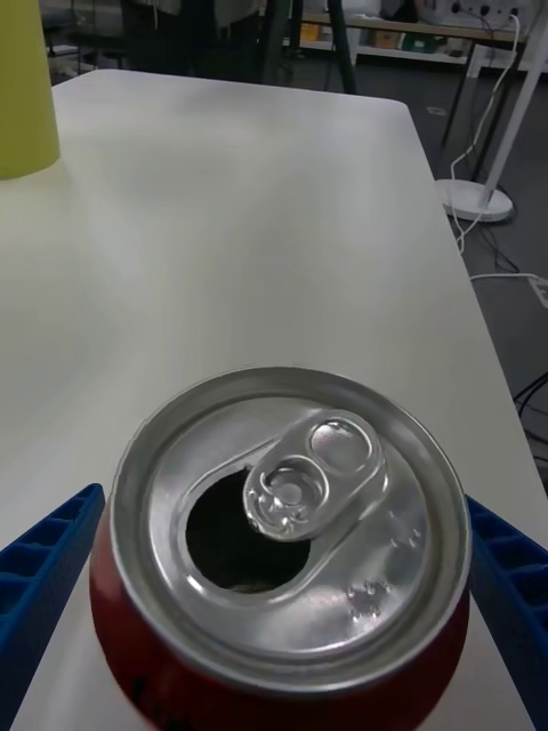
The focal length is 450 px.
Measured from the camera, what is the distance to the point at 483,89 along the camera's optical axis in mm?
4126

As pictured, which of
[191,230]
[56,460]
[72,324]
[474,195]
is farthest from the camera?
[474,195]

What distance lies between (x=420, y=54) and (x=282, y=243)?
6185mm

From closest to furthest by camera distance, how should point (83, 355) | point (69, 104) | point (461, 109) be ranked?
point (83, 355)
point (69, 104)
point (461, 109)

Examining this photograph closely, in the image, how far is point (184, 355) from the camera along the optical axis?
11.04 inches

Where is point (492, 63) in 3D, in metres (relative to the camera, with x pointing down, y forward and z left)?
(-2.781, 4.056, -2.010)

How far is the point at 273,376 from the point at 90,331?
0.766 feet

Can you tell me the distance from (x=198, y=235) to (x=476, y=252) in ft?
6.695

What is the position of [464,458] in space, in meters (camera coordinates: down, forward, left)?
(0.048, 0.238, -0.102)

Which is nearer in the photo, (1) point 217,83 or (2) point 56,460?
(2) point 56,460

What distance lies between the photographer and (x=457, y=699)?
0.518ft

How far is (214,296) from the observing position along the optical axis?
13.04 inches

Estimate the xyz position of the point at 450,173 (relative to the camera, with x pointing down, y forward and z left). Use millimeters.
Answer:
(-1253, 2864, -1144)

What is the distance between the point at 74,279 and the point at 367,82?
17.679 feet

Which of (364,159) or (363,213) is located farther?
(364,159)

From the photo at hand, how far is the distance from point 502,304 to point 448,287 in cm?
164.3

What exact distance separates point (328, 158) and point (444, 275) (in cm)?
29.4

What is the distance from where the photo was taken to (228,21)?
141.8 centimetres

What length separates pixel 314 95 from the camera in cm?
84.9

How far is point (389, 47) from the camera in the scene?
203.21 inches

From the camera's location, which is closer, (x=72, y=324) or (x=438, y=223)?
(x=72, y=324)

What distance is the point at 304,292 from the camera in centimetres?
34.3

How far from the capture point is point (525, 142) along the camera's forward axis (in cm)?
347.1
